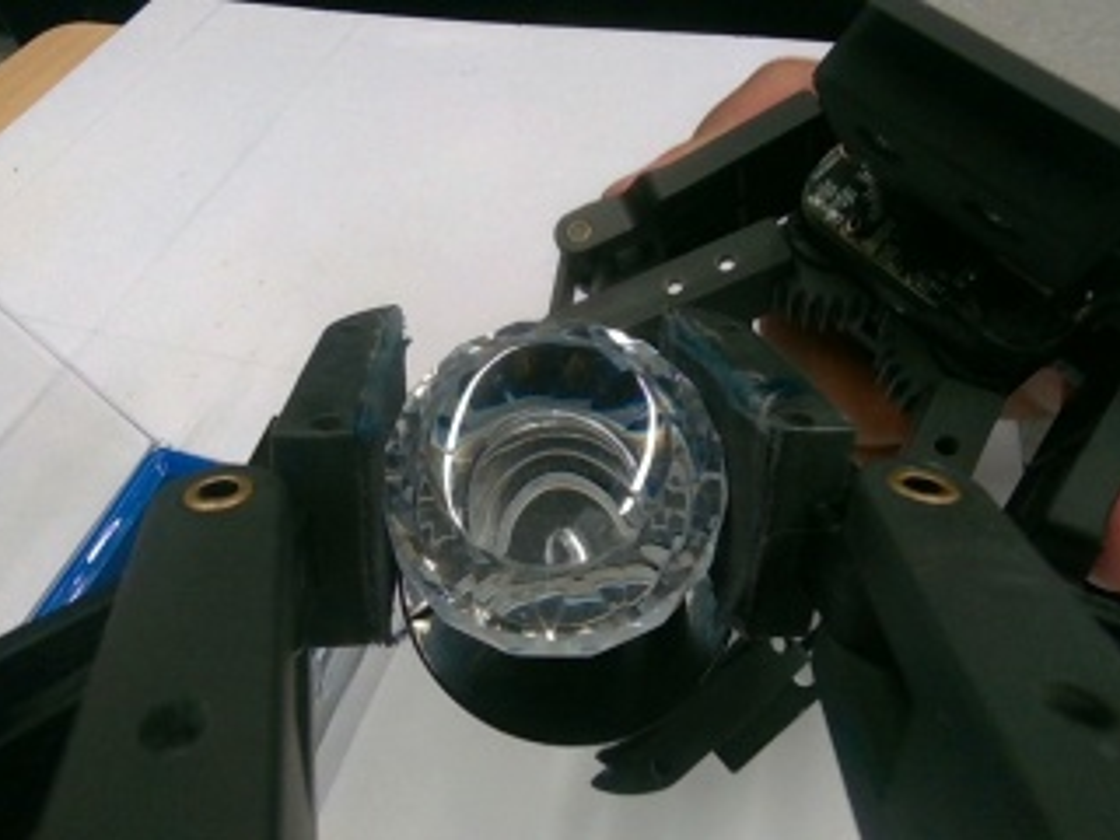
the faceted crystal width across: 3.8 cm.
